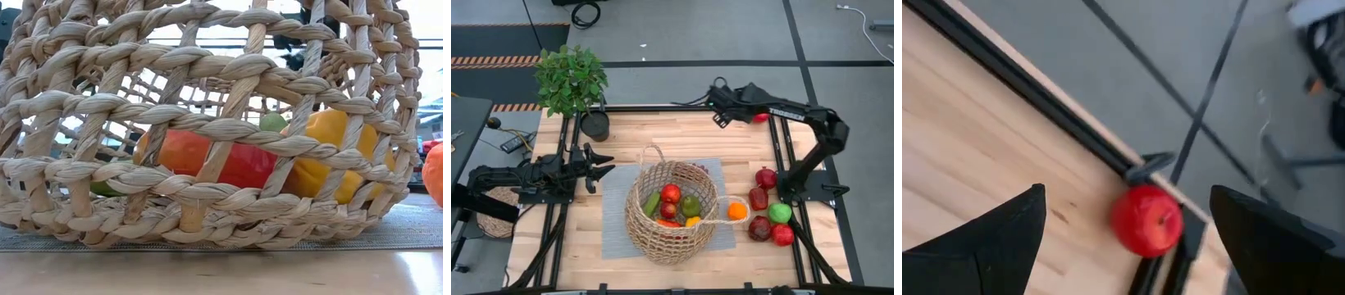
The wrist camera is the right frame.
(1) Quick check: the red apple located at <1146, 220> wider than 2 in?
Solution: Yes
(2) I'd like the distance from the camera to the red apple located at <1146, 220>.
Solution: About 28.9 cm
